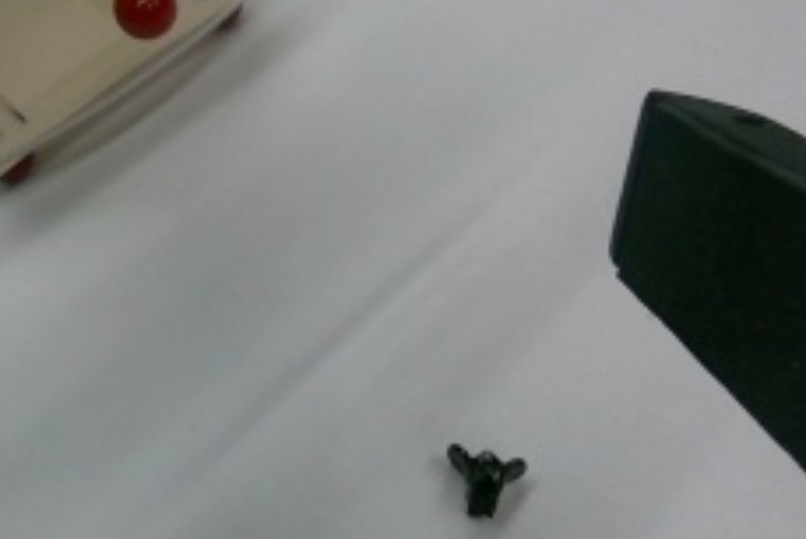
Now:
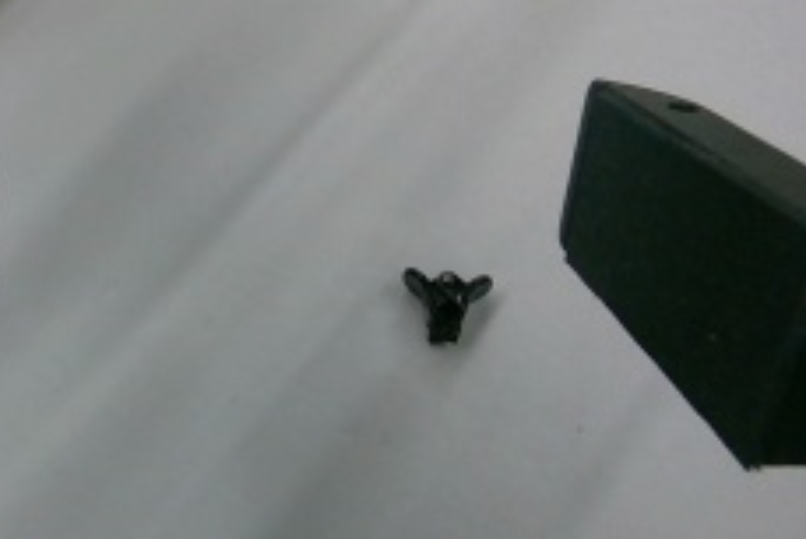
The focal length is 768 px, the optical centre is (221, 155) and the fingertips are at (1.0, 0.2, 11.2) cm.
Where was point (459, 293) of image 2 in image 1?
[497, 472]
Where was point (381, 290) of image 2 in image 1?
[427, 463]
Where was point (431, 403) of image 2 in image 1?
out of view
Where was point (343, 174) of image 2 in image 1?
[399, 354]
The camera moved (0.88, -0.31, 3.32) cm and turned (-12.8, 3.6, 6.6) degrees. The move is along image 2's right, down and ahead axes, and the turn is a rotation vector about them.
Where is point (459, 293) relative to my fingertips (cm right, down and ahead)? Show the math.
Same point in image 1: (497, 472)
Lens distortion: small
With the camera's turn undone = (497, 472) rotated by (12.8, -3.6, -6.6) degrees = (452, 254)
Disparity in y = 254 - 293 = -39 px
Pixels from centre = 254 - 155 = 99 px
Depth = (focal length × move down - pixels from centre × move ahead) / disparity = (768 × (-0.31) - 99 × 3.32) / (-39) = (-238.08 - 328.68) / (-39) = -566.76 / (-39) = 14.5 cm
Right of the camera = (x - centre x) × depth / focal length = (459 - 221) × 14.5 / 768 = 4.5 cm
Down from the camera = (y - centre y) × depth / focal length = (293 - 155) × 14.5 / 768 = 2.6 cm
From the fingertips = (right, down, depth) - fingertips = (4.5, 2.6, 14.5) - (1.0, 0.2, 11.2) = (3.5, 2.4, 3.3) cm
Would closing now pinch that exact spot? no
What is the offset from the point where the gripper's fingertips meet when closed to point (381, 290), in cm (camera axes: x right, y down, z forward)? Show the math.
Same point in image 1: (427, 463)
Lens distortion: small
With the camera's turn undone = (427, 463) rotated by (12.8, -3.6, -6.6) degrees = (388, 254)
Disparity in y = 254 - 290 = -36 px
Pixels from centre = 254 - 155 = 99 px
Depth = (focal length × move down - pixels from centre × move ahead) / disparity = (768 × (-0.31) - 99 × 3.32) / (-36) = (-238.08 - 328.68) / (-36) = -566.76 / (-36) = 15.7 cm
Right of the camera = (x - centre x) × depth / focal length = (381 - 221) × 15.7 / 768 = 3.3 cm
Down from the camera = (y - centre y) × depth / focal length = (290 - 155) × 15.7 / 768 = 2.8 cm
From the fingertips = (right, down, depth) - fingertips = (3.3, 2.8, 15.7) - (1.0, 0.2, 11.2) = (2.3, 2.6, 4.5) cm
Would closing now pinch that exact spot? no
